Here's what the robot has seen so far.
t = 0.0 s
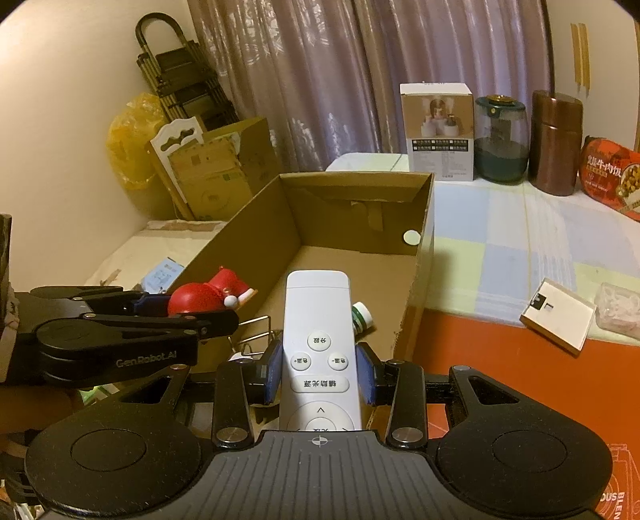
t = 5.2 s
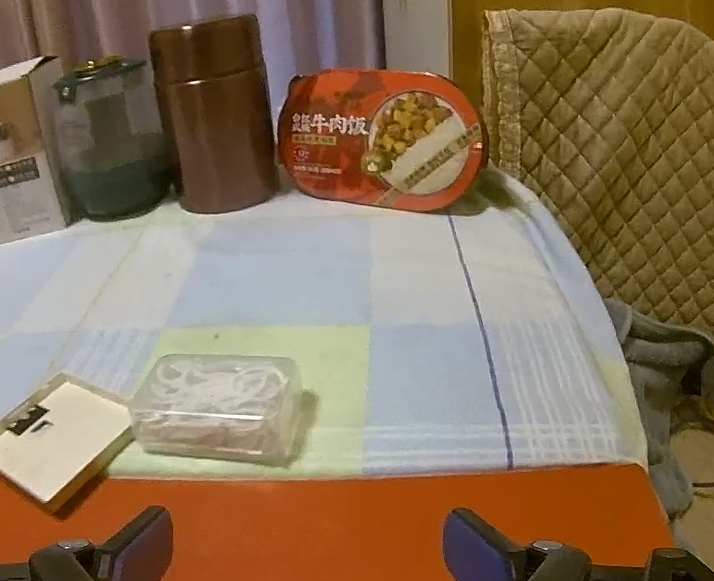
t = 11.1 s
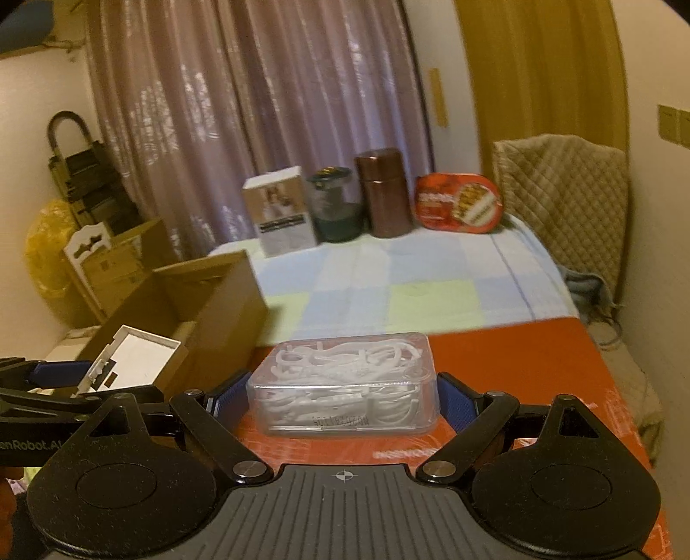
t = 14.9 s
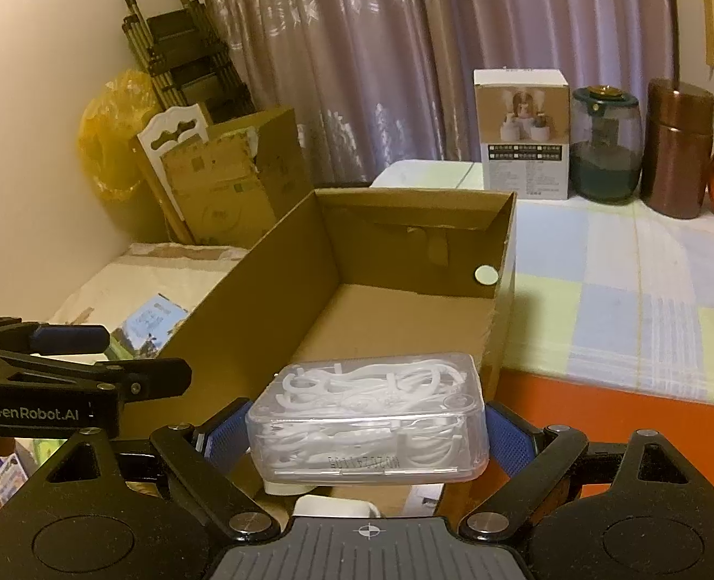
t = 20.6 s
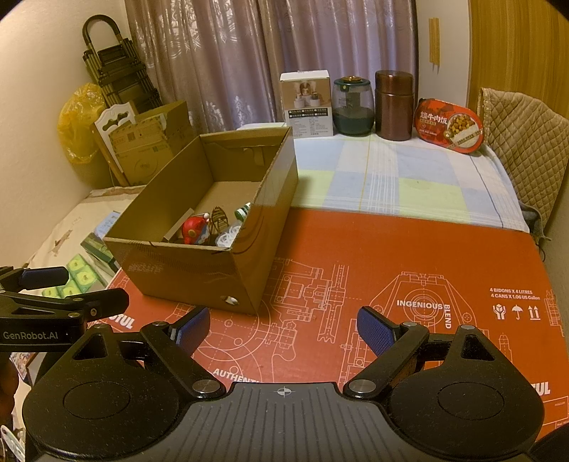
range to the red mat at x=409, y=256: 38.5cm
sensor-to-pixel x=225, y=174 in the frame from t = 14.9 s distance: 112.8cm
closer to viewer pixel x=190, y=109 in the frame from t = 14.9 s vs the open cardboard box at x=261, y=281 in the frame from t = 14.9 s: the open cardboard box at x=261, y=281 in the frame from t = 14.9 s
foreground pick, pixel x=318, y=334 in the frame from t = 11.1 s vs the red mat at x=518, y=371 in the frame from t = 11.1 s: the red mat at x=518, y=371 in the frame from t = 11.1 s
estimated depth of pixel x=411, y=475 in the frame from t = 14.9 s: 11.0cm
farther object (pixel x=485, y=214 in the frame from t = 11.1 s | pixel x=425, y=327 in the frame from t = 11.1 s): pixel x=485, y=214 in the frame from t = 11.1 s
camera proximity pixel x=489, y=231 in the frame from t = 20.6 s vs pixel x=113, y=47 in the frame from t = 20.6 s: pixel x=489, y=231 in the frame from t = 20.6 s
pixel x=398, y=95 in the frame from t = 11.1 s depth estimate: 137.4cm
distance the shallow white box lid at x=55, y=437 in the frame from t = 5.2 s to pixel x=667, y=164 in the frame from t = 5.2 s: 65.9cm
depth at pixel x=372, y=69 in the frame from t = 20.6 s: 120.9cm
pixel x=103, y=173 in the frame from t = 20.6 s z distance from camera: 141.3cm
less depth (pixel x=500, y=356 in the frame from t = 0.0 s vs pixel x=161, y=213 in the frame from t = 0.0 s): pixel x=500, y=356 in the frame from t = 0.0 s
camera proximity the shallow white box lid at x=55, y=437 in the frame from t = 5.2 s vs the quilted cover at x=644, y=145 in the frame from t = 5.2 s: the shallow white box lid
